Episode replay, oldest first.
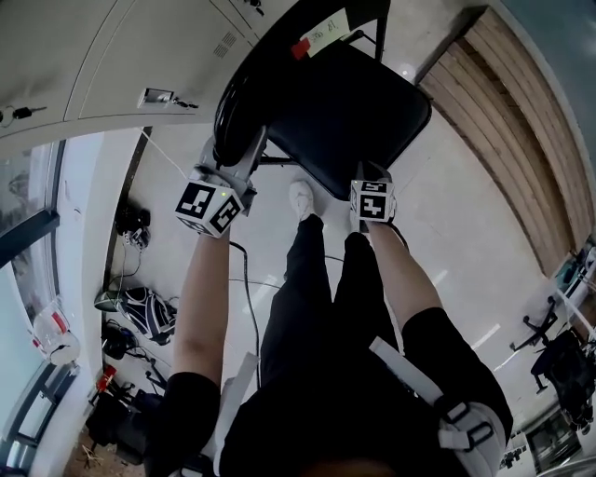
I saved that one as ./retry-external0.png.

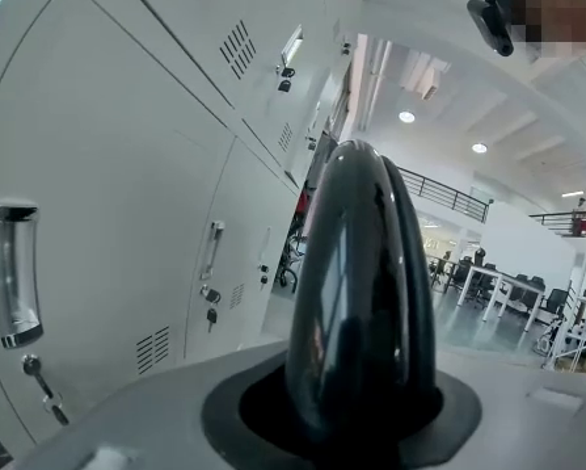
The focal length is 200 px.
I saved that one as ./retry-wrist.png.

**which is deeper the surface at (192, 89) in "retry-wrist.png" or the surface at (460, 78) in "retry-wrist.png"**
The surface at (460, 78) in "retry-wrist.png"

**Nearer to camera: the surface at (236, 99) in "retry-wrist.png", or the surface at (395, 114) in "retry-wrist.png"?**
The surface at (236, 99) in "retry-wrist.png"

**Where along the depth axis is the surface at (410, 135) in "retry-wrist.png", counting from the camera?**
601 centimetres

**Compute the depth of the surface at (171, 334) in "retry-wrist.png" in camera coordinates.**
28 centimetres

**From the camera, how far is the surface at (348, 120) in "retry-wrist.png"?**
602 centimetres

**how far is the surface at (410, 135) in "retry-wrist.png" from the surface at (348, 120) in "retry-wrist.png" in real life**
244 centimetres

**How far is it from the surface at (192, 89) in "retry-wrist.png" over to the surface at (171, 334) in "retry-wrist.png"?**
33 centimetres

